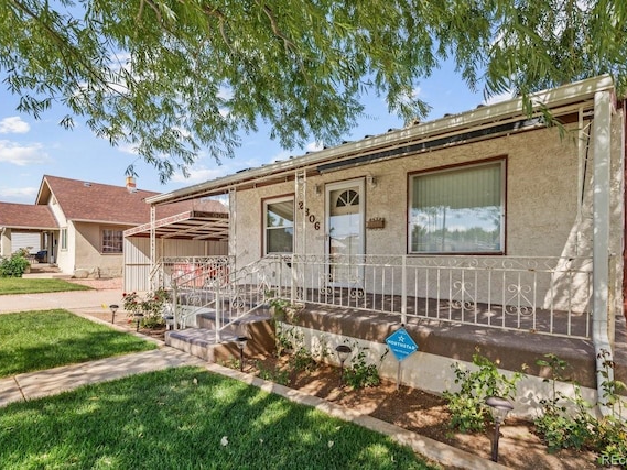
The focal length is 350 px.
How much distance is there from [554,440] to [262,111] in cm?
614

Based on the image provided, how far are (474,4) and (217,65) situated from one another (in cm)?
371

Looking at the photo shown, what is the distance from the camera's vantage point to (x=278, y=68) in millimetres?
5327

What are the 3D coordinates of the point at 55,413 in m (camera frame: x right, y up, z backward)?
(-2.58, -1.79, -3.56)

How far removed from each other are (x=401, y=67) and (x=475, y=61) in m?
1.51

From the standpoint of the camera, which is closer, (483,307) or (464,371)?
(464,371)

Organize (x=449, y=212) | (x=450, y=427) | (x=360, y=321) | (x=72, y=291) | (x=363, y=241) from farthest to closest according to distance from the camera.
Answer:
(x=72, y=291)
(x=363, y=241)
(x=449, y=212)
(x=360, y=321)
(x=450, y=427)

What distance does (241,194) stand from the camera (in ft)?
33.0

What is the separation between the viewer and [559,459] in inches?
109

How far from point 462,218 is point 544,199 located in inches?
48.9

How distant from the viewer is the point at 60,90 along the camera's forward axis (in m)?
5.34

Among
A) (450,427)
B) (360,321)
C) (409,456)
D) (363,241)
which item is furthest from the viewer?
(363,241)

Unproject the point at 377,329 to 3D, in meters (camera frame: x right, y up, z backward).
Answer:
(0.84, -1.23, -4.55)

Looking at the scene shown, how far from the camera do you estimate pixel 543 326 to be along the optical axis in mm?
4239

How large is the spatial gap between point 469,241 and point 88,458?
567 cm

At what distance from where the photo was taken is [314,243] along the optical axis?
8.15m

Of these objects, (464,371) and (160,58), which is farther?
(160,58)

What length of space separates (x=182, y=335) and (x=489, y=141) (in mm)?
6102

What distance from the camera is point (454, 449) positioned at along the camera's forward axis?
286 cm

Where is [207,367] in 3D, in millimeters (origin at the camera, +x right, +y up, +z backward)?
(-1495, -1875, -5004)

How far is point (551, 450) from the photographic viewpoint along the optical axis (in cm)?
287

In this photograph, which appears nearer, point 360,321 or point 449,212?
point 360,321

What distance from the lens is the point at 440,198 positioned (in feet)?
20.5
